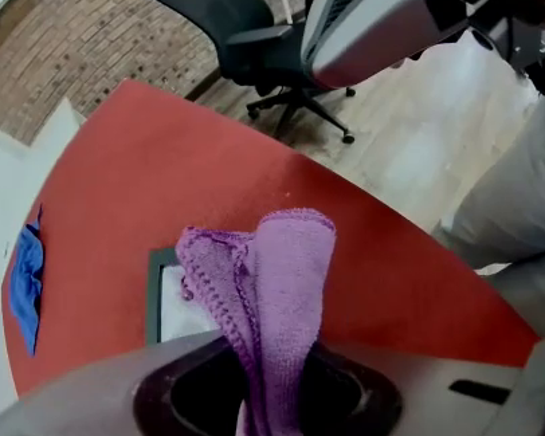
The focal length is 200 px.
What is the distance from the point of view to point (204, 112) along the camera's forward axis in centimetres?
23.7

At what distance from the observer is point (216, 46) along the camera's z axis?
697 millimetres

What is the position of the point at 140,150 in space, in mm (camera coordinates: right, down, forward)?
(-185, -97, 246)

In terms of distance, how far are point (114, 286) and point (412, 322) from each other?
10.77 inches

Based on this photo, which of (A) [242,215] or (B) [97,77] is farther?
(B) [97,77]

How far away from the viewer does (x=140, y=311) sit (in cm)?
15.9

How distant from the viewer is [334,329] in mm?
121

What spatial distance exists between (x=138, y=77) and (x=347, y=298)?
1.74 metres

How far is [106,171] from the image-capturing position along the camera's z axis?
25.8cm

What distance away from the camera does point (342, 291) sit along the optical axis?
0.13 m

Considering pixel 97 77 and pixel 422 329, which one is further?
pixel 97 77

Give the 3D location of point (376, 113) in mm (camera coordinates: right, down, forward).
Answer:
(610, -614, 1052)

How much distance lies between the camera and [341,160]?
1.01 m

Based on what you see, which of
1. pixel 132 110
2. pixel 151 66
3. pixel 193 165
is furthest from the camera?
pixel 151 66

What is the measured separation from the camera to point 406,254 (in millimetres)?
127

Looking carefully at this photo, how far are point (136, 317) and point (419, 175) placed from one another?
1152 mm

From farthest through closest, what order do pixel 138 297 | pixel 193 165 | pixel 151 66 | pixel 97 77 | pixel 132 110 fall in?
pixel 151 66
pixel 97 77
pixel 132 110
pixel 193 165
pixel 138 297

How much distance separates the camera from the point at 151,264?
15.9 cm

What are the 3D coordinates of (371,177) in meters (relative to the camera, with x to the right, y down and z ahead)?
(0.481, -0.198, 0.933)

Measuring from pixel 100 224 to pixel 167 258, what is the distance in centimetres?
15.5

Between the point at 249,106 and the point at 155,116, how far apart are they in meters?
1.13

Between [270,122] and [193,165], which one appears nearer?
[193,165]

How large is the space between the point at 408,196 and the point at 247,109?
1.09 m
